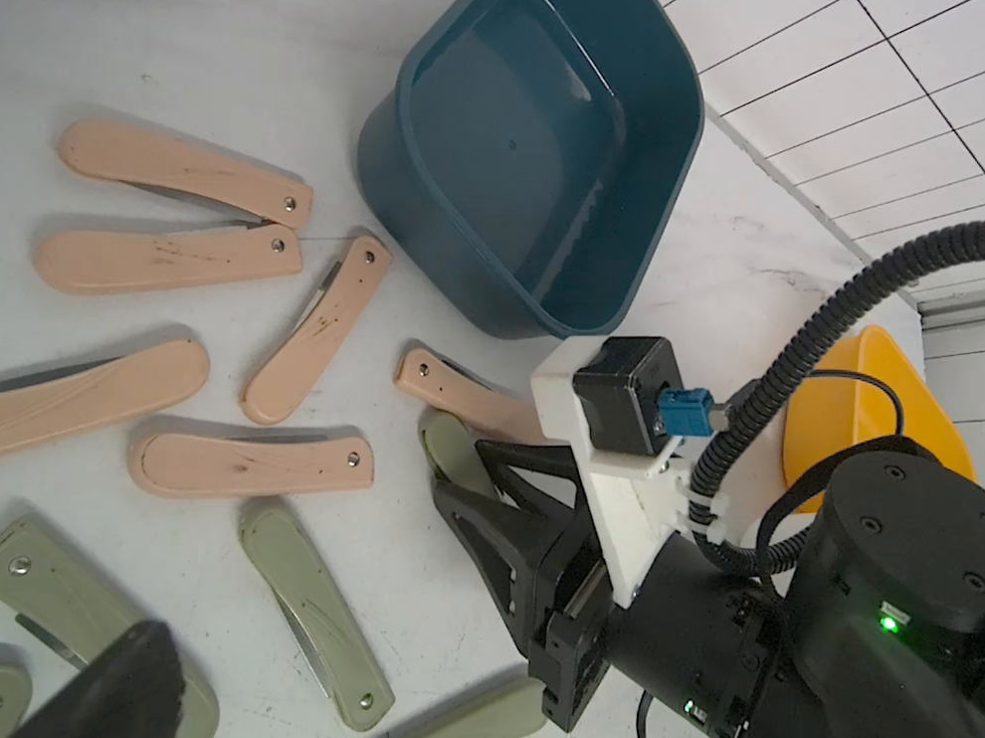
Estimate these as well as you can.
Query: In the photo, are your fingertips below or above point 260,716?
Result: Above
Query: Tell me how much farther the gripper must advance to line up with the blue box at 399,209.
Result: 23.1 cm
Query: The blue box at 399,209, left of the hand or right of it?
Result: Left
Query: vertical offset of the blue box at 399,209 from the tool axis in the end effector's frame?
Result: 3.0 cm down
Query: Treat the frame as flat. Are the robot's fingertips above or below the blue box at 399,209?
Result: Below
